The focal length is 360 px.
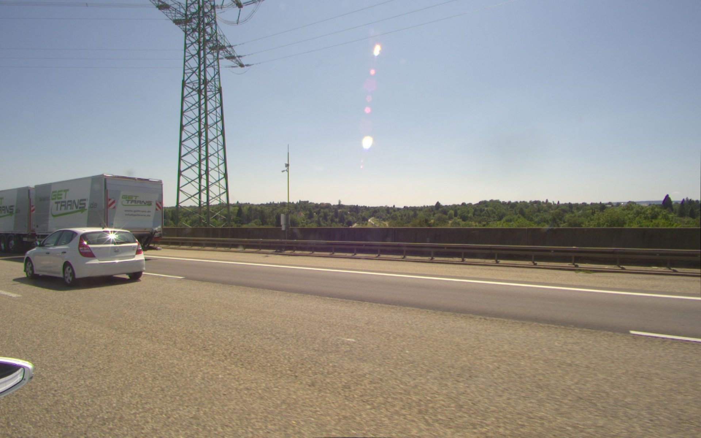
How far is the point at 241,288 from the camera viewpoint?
8902mm

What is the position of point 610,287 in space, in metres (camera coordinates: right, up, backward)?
(6.70, -1.54, -9.24)

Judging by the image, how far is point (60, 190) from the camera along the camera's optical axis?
1756 cm

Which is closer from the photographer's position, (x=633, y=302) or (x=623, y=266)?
(x=633, y=302)

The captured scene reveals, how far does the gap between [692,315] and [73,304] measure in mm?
11304

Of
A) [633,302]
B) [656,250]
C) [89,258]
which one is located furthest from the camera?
[656,250]

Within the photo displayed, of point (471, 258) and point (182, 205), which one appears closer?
point (471, 258)

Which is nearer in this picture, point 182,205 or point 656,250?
point 656,250

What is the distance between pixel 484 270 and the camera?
507 inches

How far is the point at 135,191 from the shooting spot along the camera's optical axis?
639 inches

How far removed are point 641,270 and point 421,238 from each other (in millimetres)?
8165

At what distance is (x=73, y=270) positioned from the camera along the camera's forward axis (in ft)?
29.8

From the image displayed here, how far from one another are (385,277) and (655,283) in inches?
293

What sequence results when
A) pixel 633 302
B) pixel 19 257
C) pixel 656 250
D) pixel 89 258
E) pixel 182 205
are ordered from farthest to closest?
1. pixel 182 205
2. pixel 19 257
3. pixel 656 250
4. pixel 89 258
5. pixel 633 302

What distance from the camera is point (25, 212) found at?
777 inches

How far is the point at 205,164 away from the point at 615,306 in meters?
69.4

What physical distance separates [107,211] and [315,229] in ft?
32.3

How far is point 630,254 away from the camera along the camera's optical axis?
11947 mm

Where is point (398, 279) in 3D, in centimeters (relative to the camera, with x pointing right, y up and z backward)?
(138, -152, -1046)

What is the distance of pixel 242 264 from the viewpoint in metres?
14.8

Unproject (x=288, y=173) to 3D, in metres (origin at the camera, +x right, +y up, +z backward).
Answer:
(-3.63, 2.93, -20.79)

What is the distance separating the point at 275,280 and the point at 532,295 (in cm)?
662

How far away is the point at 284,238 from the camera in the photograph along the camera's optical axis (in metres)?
21.7
